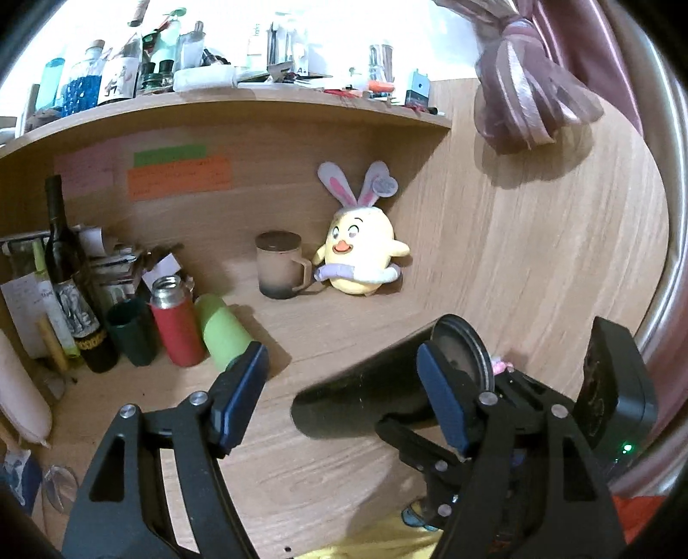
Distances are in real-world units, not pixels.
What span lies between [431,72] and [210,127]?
0.430 metres

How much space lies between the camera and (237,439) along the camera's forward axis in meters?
0.068

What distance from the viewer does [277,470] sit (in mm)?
215

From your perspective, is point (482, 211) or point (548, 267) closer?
point (548, 267)

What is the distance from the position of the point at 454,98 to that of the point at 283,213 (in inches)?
15.93

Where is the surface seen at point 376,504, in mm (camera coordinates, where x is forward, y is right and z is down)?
(187, 32, 222)

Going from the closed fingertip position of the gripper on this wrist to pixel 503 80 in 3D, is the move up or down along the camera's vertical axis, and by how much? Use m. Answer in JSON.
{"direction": "up", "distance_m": 0.250}

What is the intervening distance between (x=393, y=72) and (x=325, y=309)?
1.684 ft

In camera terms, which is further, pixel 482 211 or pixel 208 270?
pixel 208 270

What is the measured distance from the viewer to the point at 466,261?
1.344 ft

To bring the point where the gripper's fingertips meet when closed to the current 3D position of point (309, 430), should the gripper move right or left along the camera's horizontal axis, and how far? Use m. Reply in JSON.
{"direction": "left", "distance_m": 0.035}

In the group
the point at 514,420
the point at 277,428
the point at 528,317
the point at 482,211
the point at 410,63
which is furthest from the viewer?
the point at 410,63

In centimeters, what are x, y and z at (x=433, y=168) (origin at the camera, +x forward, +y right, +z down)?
(43.1, 16.3, -20.1)

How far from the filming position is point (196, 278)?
1.593 feet

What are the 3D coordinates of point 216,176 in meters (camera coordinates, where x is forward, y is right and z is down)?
(0.426, -0.238, -0.190)

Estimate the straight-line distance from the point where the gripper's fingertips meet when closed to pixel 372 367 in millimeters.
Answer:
45

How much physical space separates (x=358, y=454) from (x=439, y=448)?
162mm

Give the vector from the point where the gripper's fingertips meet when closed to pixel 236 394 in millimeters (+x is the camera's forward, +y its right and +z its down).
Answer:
(-53, -36, 4)

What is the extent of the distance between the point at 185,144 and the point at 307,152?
24.6cm

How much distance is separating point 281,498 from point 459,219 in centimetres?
46.2

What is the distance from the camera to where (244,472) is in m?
0.206

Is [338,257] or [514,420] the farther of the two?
[338,257]

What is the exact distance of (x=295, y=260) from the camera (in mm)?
479

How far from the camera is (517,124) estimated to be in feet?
0.670

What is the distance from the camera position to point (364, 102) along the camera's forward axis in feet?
0.938

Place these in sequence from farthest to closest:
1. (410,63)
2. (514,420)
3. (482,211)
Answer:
(410,63)
(482,211)
(514,420)

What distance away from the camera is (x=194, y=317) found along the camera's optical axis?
0.320 m
